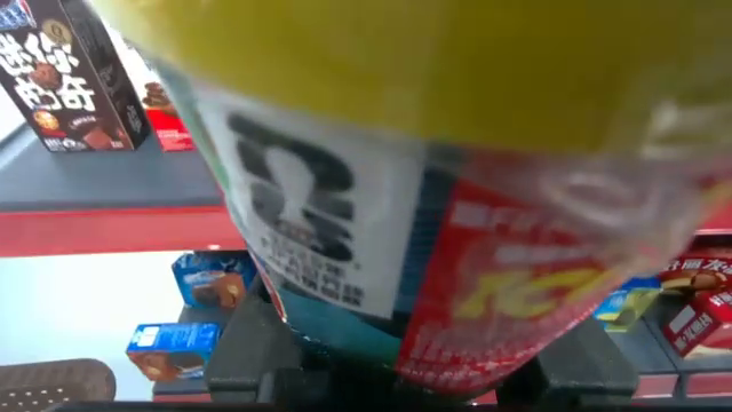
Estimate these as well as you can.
Can you see whether the spot at pixel (615, 325) or the spot at pixel (89, 87) is farther from the camera?
spot at pixel (615, 325)
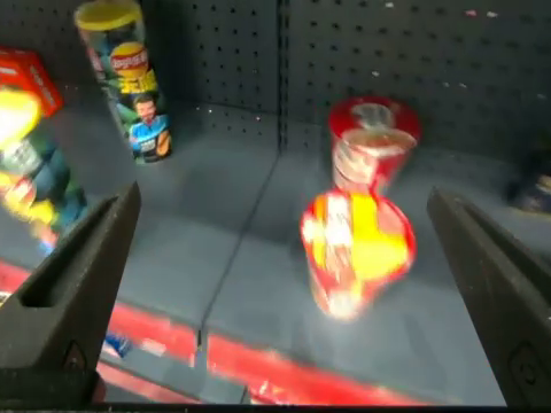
Can you see whether the spot at pixel (533, 99) or the red noodle cup at (356, 252) is farther from the camera?
spot at pixel (533, 99)
